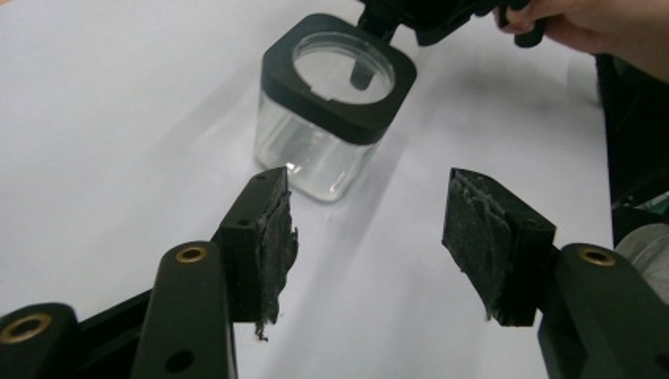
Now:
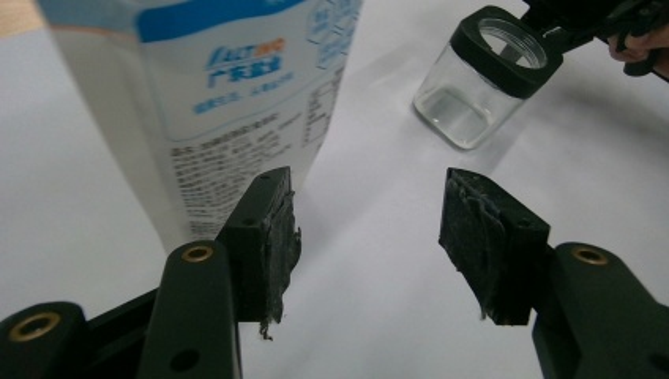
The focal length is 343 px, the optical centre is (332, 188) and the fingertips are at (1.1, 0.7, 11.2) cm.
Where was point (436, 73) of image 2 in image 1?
[265, 121]
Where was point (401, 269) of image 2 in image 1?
out of view
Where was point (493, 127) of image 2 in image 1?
[352, 174]
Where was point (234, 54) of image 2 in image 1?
out of view
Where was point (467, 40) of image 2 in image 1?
[279, 85]
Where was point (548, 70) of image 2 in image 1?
[395, 97]
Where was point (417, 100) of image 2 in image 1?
[260, 149]
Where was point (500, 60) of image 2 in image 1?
[327, 104]
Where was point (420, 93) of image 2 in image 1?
[261, 141]
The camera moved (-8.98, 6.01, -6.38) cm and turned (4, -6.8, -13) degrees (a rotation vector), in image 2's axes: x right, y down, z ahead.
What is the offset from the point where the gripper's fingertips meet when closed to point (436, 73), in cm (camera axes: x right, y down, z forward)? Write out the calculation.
Match in image 1: (265, 121)
Lens distortion: small
With the camera's turn undone = (265, 121) rotated by (-4, 6.8, 13) degrees = (320, 138)
Parallax in x = 320 - 436 = -116 px
Pixels from centre = 320 - 332 = -12 px
Depth = (focal length * move right - pixels from centre * move ahead) / parallax = (343 * (-8.98) - (-12) * (-6.38)) / (-116) = (-3080.14 - 76.56) / (-116) = -3156.7 / (-116) = 27.2 cm
Right of the camera = (x - centre x) * depth / focal length = (436 - 332) * 27.2 / 343 = 8.2 cm
Down from the camera = (y - centre y) * depth / focal length = (73 - 188) * 27.2 / 343 = -9.1 cm
Offset = (right, down, depth) - fingertips = (8.2, -9.1, 27.2) - (1.1, 0.7, 11.2) = (7.1, -9.8, 16.0) cm
Is that point where the fingertips would close? no
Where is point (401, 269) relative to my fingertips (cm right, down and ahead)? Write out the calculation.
Match in image 1: out of view, so can't triangulate
Depth by eye: about 21.7 cm
Right of the camera = (x - centre x) * depth / focal length = (401 - 332) * 21.7 / 343 = 4.4 cm
Down from the camera = (y - centre y) * depth / focal length = (269 - 188) * 21.7 / 343 = 5.1 cm
Offset = (right, down, depth) - fingertips = (4.4, 5.1, 21.7) - (1.1, 0.7, 11.2) = (3.3, 4.4, 10.5) cm
Is that point where the fingertips would close? no
